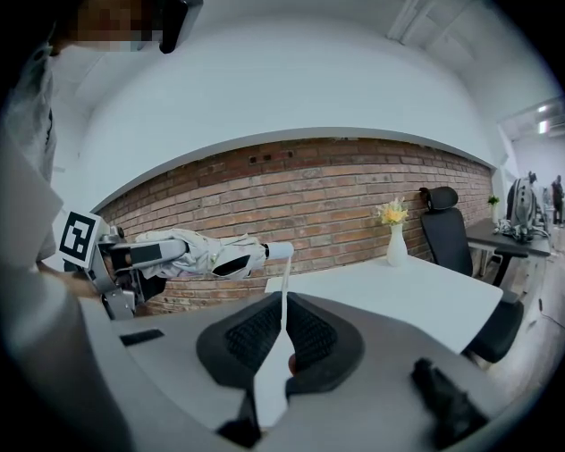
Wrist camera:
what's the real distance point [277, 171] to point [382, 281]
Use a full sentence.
The actual distance between point [277, 171] and point [382, 281] is close to 69.7 cm.
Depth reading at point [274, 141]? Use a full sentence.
In this image, the depth of point [274, 141] is roughly 60.1 cm.
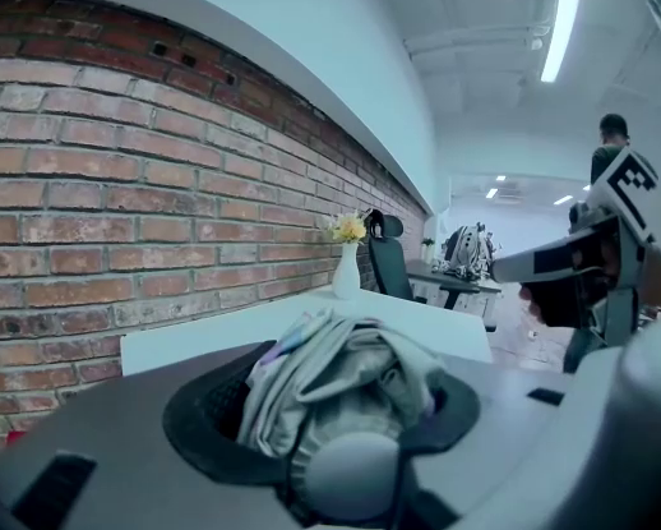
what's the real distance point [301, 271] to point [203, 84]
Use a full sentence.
The actual distance between point [301, 271] and point [203, 84] is close to 63.6 cm.
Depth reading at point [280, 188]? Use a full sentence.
In this image, the depth of point [280, 188] is roughly 55.3 cm.
